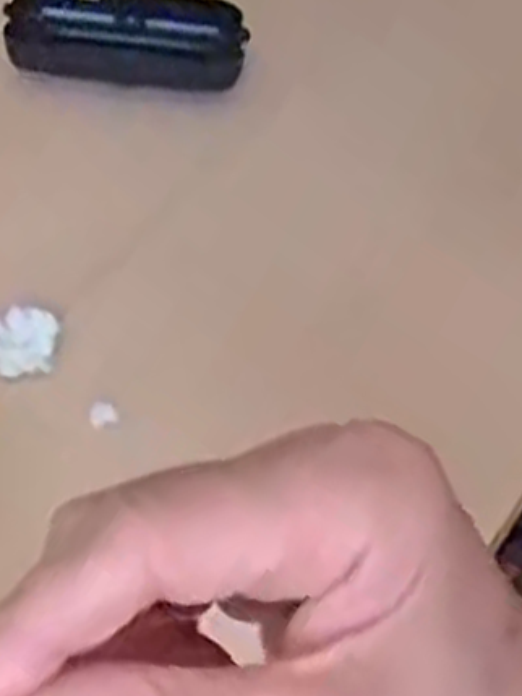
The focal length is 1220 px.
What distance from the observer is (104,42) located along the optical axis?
0.601 metres

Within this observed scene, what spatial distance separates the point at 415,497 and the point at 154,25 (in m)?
0.433

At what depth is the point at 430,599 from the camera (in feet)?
0.708

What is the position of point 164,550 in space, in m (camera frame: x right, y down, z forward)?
(-0.016, 0.035, 0.204)

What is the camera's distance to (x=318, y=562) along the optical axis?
0.214 metres

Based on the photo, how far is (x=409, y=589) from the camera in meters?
0.215

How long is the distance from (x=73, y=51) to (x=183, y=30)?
0.178ft

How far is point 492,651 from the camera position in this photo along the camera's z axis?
0.219 meters

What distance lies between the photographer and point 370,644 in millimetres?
213

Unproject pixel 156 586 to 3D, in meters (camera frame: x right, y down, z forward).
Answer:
(-0.018, 0.041, 0.205)

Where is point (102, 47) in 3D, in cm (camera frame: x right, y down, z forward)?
(-7.7, -14.4, 60.1)

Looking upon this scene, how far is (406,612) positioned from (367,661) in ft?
0.037

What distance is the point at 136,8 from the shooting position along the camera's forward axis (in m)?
0.601

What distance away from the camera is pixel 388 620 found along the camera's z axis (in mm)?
214

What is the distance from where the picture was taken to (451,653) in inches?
8.47

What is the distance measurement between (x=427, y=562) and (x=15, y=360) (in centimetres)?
28.3

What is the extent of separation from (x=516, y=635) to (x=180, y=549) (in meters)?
0.067
